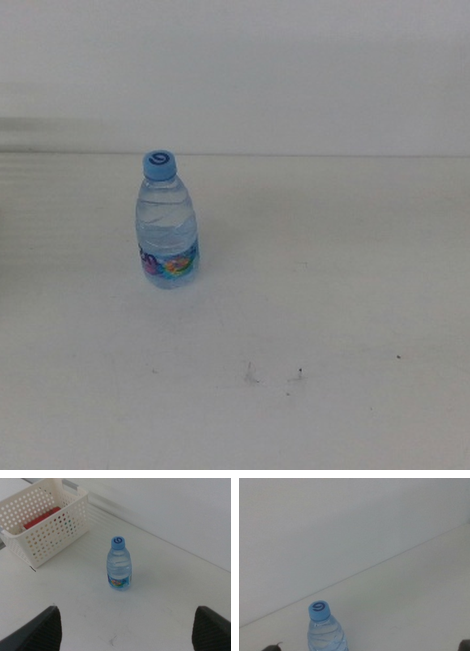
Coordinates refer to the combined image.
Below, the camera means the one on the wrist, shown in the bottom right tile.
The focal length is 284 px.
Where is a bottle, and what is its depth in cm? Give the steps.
Position in the image: (327, 642)
Opposite edges: (308, 645), (345, 636)
Size in pixels = sqrt((345 - 308)^2 + (645 - 636)^2) = 38 px
Physical size ≈ 6.2 cm
Depth = focal length * physical size / size in pixels = 284 * 6.2 / 38 = 46.3 cm
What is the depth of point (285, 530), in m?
0.586
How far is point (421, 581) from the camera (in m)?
0.710
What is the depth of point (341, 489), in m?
0.608
